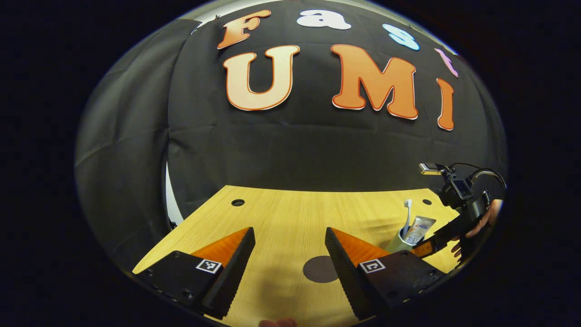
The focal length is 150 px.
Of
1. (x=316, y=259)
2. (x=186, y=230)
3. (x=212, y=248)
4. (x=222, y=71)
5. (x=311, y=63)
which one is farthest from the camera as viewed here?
(x=222, y=71)

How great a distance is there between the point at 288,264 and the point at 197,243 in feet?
0.919

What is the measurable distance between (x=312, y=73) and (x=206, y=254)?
0.634 metres

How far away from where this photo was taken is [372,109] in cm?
46.5

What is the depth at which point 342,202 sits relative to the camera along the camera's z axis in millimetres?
582

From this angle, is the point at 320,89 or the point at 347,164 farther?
the point at 347,164

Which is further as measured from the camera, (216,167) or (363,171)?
(216,167)

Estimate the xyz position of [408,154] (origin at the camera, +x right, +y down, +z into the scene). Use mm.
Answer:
(539, -55, 498)

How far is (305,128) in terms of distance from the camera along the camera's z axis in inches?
21.74

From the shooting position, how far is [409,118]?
42.8cm

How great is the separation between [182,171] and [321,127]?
0.726 metres

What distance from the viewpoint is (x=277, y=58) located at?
17.47 inches

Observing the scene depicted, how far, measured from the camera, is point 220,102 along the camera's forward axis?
56.9 centimetres

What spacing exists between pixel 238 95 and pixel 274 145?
311mm

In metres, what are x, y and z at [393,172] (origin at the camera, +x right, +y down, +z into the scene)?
(0.481, 0.040, 0.549)

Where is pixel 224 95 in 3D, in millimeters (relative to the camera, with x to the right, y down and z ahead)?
(-314, -373, 555)

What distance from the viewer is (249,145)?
621 mm

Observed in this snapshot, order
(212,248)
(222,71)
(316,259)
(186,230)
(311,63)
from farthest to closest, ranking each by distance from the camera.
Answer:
(222,71), (311,63), (186,230), (316,259), (212,248)

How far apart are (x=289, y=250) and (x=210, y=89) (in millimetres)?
829

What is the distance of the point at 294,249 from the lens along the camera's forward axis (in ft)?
1.118

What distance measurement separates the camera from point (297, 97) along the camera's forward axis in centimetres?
50.7

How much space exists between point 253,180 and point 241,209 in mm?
190

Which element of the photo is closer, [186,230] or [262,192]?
[186,230]
